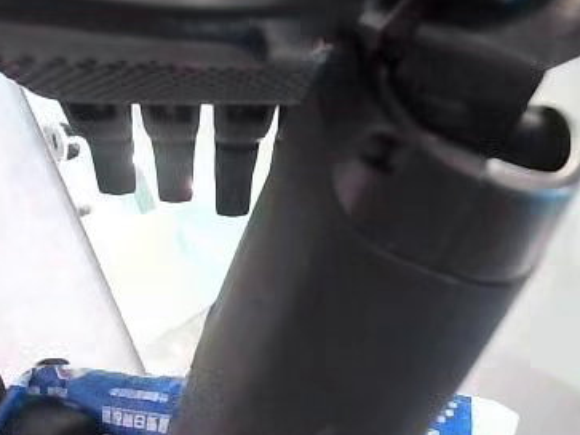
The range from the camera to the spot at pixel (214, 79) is 7.2 centimeters.
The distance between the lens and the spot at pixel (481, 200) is 5.8 centimeters.
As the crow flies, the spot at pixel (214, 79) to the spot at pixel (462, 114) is 3.4 centimeters.
